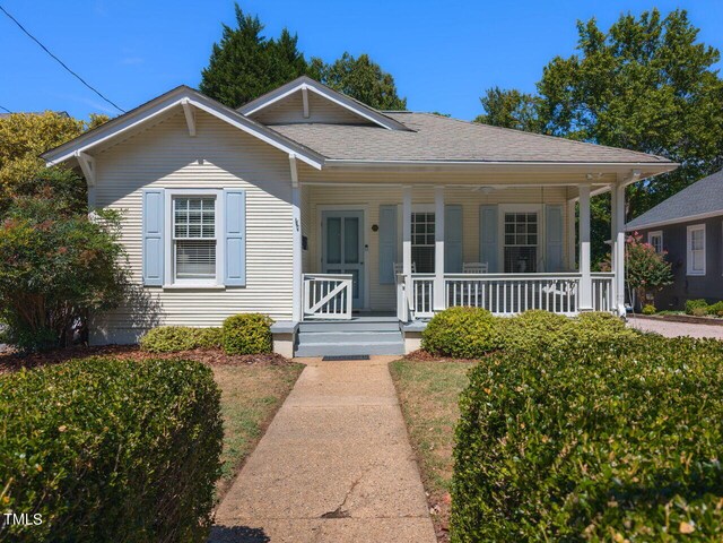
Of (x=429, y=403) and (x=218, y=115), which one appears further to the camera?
(x=218, y=115)

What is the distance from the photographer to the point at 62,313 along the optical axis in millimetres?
9648

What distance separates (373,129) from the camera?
12.4 m

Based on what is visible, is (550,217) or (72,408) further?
(550,217)

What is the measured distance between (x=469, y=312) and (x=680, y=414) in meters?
7.29

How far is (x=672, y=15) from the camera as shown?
97.5 feet

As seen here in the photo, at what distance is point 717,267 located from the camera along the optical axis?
17719 mm

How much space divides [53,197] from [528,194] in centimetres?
1003

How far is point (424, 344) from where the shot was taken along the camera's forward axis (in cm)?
923

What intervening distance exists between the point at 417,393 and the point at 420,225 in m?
6.24

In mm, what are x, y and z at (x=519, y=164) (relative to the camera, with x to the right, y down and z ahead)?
(2976, -2016, 9727)

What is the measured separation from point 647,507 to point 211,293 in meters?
9.43

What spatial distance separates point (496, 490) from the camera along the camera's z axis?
226 cm

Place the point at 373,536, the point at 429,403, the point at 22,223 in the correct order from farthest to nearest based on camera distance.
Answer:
the point at 22,223
the point at 429,403
the point at 373,536

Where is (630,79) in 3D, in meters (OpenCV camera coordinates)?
(15.25, -10.84, 29.14)

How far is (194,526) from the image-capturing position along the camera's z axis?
2621 millimetres

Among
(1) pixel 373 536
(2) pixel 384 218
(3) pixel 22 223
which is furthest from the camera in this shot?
(2) pixel 384 218

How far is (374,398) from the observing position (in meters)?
6.56

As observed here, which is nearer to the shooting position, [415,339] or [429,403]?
[429,403]

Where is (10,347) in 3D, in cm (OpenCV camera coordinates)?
(-688, 150, 1010)

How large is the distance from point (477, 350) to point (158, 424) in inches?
286

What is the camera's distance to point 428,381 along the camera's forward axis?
7152 millimetres

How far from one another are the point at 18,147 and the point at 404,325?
1422 centimetres
